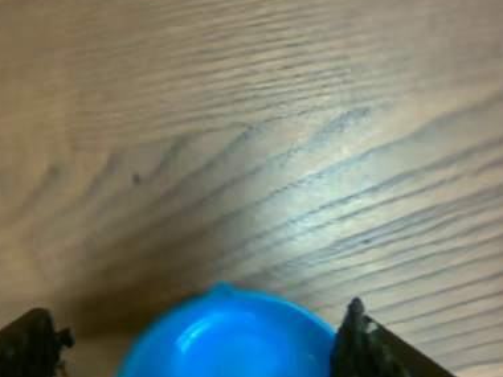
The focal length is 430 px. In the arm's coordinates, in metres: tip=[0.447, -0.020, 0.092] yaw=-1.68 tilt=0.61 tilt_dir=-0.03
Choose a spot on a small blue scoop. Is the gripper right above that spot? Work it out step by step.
Small blue scoop: pixel (230, 357)
Spot straight below the gripper: (212, 290)
Gap right in the image ~ 0.008 m
Gap up in the image ~ -0.026 m
Image right, in the arm's axes = (cos(yaw), sin(yaw)) = (cos(-1.68), sin(-1.68)) = (-0.109, -0.994)
Image up, in the arm's axes = (-sin(yaw), cos(yaw)) = (0.994, -0.109)
Move = gap right * image right + gap up * image up = 0.008 * (-0.109, -0.994) + (-0.026) * (0.994, -0.109) = (-0.027, -0.005) m
New position = tip + move = (0.447, -0.020) + (-0.027, -0.005) = (0.420, -0.025) m
Distance to move = sqrt((-0.027)**2 + (-0.005)**2) = 0.027 m
Lined up (within 0.02 m)? 0.027 >= 0.02, so no
